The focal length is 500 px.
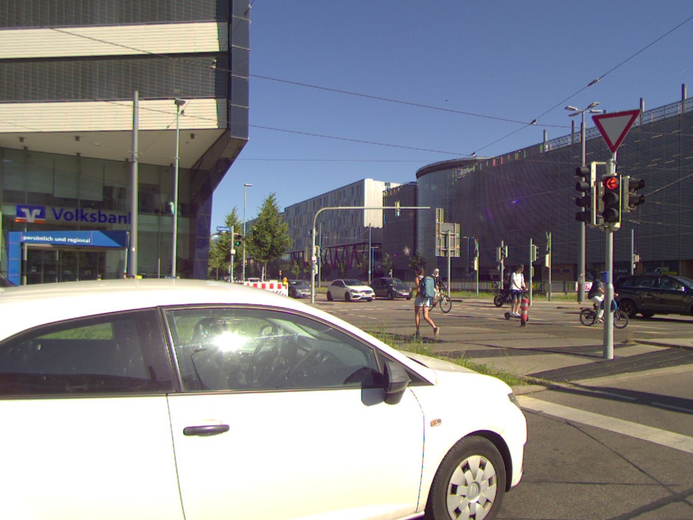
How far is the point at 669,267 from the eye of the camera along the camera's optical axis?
6276cm

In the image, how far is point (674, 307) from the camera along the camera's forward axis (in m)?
18.5

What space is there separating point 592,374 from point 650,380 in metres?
0.74

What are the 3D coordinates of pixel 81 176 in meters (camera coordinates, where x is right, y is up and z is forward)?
(-16.33, 4.90, 31.54)

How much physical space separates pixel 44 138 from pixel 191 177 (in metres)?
9.07

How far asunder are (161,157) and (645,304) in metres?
27.6

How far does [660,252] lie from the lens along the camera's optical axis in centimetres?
6328

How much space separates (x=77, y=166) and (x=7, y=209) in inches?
177

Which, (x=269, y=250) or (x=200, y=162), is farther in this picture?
(x=269, y=250)

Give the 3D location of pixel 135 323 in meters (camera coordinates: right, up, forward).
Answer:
(-0.95, -0.28, 2.29)

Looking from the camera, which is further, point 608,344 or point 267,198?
point 267,198

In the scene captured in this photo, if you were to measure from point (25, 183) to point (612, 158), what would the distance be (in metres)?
31.8

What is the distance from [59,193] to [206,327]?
32741mm

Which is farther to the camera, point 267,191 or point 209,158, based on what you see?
point 267,191

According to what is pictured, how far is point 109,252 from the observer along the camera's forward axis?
3587cm

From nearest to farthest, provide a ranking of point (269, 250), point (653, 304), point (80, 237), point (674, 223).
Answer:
point (653, 304) < point (80, 237) < point (269, 250) < point (674, 223)

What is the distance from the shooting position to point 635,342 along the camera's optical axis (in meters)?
10.4

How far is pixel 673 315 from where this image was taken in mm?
19276

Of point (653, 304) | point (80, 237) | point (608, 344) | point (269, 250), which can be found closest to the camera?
point (608, 344)

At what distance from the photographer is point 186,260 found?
34032 mm

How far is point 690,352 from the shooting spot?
9.30m

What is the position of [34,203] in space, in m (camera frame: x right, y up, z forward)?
(-18.31, 3.13, 30.07)

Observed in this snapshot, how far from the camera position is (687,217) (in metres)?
60.7
